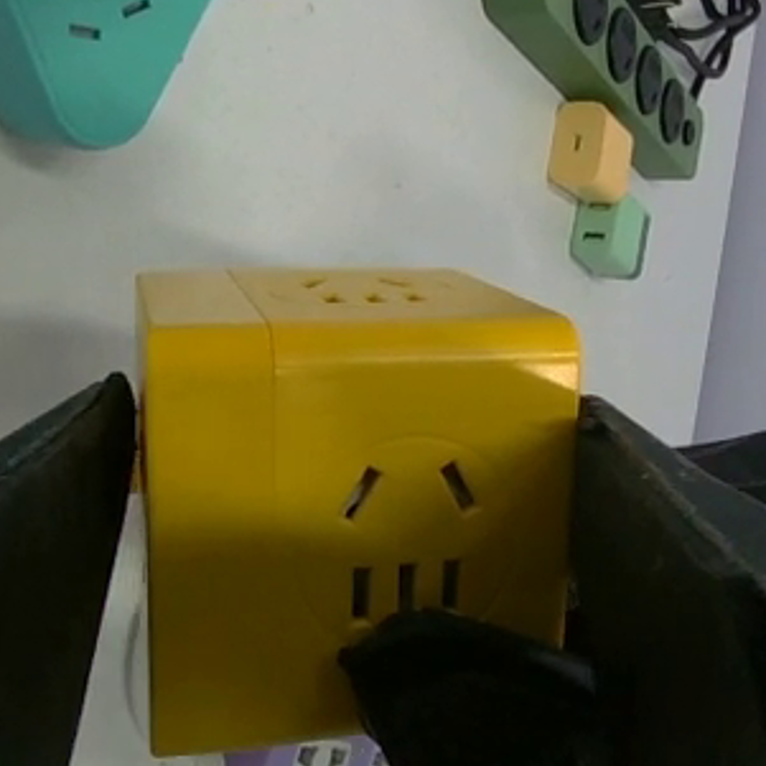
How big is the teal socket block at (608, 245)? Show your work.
Actual size ~ 3.9 cm
Edges: (604, 275), (615, 205)
Size in pixels = sqrt((615 - 604)**2 + (275 - 205)**2) = 71 px
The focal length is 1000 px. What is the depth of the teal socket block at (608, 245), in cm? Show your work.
Depth = focal length * actual size / size in pixels = 1000 * 3.9 / 71 = 54.9 cm
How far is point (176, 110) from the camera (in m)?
0.285
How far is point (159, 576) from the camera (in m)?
0.126
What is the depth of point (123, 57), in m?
0.225
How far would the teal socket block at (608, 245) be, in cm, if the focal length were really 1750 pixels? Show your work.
Depth = focal length * actual size / size in pixels = 1750 * 3.9 / 71 = 96.1 cm
